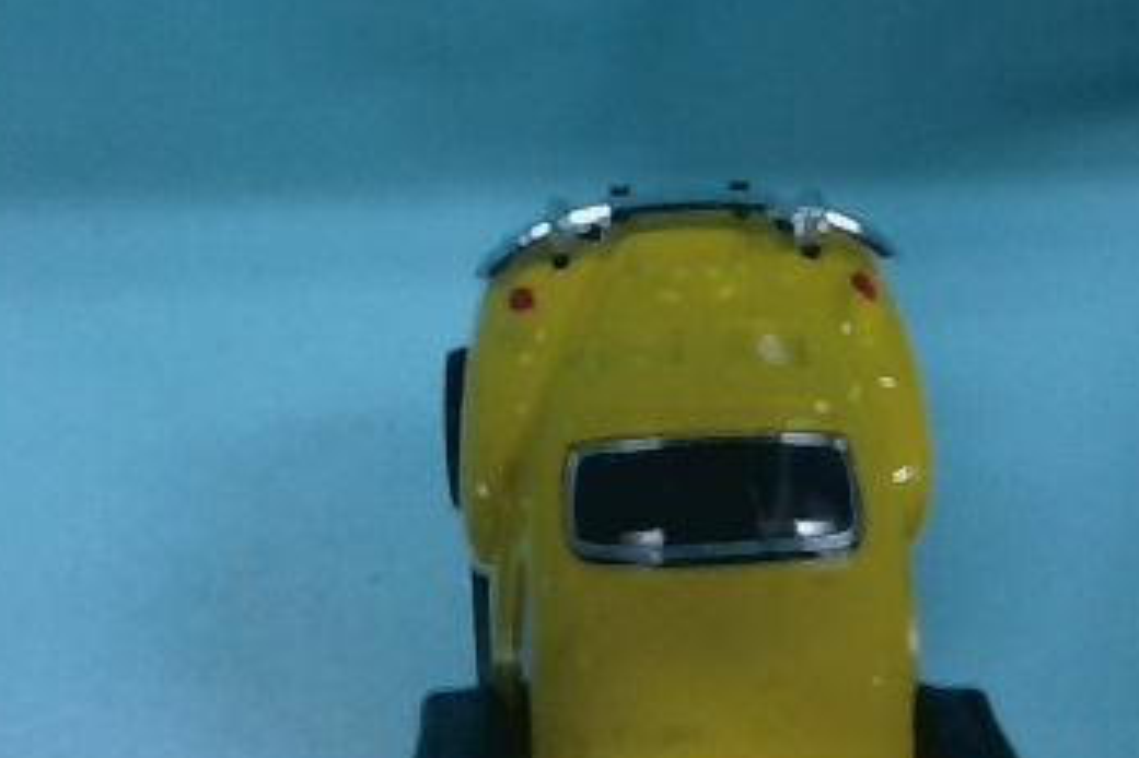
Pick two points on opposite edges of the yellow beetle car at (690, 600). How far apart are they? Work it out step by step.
True size: about 4.2 cm
Opposite edges: (477, 600), (910, 600)
Size in the image = 910 - 477 = 433 px
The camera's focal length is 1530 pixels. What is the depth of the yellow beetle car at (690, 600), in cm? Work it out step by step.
Depth = focal length * true size / size in the image = 1530 * 4.2 / 433 = 14.8 cm
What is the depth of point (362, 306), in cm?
19.3
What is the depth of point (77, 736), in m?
0.211
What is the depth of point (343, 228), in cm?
19.0
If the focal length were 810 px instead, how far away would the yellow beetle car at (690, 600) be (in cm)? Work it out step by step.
Depth = focal length * true size / size in the image = 810 * 4.2 / 433 = 7.9 cm
